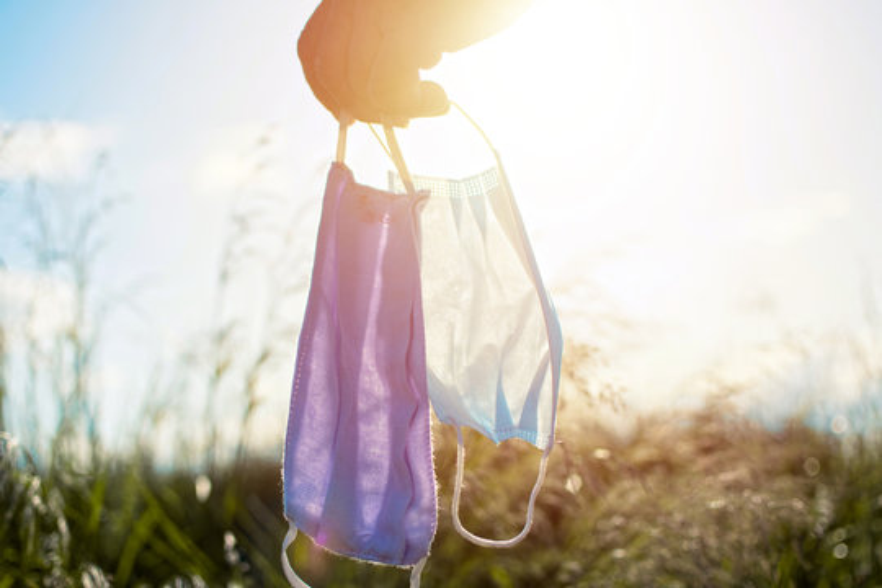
Input: What is the distance between the camera and the white surgical mask at <485, 319>, in cm?
Output: 81.0 cm
Input: Measure how far the white surgical mask at <485, 319> and the mask ear loop at <459, 489> are from each other. Use cm.
Output: 11.3 cm
